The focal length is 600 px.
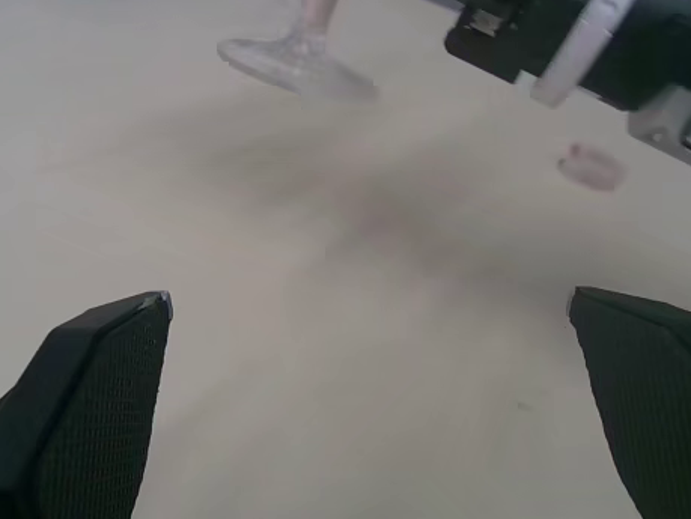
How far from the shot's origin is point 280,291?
0.820ft

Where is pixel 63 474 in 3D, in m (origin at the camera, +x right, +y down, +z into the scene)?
(-0.030, 0.023, 0.061)

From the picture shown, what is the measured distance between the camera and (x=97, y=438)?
69 millimetres

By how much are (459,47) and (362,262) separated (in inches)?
4.44

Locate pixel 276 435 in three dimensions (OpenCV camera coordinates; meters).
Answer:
(-0.023, 0.057, 0.192)

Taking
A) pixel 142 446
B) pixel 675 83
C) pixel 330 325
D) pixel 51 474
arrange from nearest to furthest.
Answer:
1. pixel 51 474
2. pixel 142 446
3. pixel 675 83
4. pixel 330 325

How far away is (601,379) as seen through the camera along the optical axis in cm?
9.3

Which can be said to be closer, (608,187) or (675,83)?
(675,83)

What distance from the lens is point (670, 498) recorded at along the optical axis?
0.245 ft

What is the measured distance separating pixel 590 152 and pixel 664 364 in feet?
1.361

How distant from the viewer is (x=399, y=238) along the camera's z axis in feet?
0.993

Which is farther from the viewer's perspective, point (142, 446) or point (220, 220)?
point (220, 220)

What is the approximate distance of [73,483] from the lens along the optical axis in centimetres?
6.3

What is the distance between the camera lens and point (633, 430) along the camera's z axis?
8.3 cm

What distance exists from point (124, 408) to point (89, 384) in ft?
0.038

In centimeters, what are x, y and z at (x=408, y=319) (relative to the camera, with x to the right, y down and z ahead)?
(2.7, 2.6, 25.5)

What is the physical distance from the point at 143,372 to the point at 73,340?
0.054 ft

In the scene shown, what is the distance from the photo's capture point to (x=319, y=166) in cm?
34.0

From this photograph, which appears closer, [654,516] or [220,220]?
[654,516]

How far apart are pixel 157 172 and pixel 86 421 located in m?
0.247

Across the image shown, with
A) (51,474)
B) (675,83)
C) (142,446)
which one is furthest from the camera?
(675,83)

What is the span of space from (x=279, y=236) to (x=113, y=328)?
20.2 cm

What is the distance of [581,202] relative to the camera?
0.386 meters
